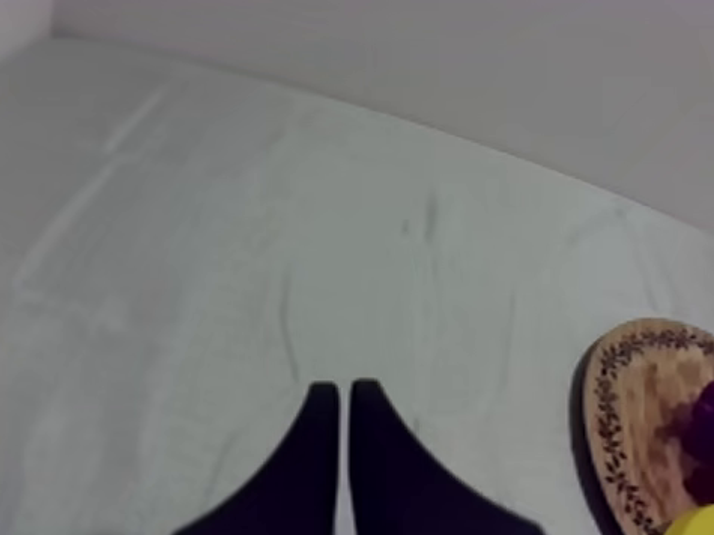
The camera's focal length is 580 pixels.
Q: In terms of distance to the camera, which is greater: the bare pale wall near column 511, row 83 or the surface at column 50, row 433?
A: bare pale wall near column 511, row 83
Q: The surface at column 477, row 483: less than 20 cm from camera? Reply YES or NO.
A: NO
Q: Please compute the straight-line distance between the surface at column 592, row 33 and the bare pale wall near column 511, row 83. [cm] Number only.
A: 11.5
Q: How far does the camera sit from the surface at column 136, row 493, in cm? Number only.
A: 26.6
